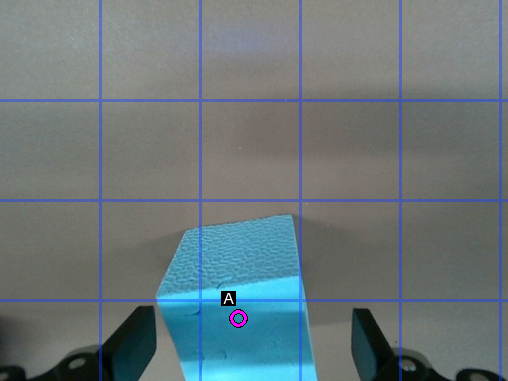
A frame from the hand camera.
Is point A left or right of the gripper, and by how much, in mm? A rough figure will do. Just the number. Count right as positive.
-6
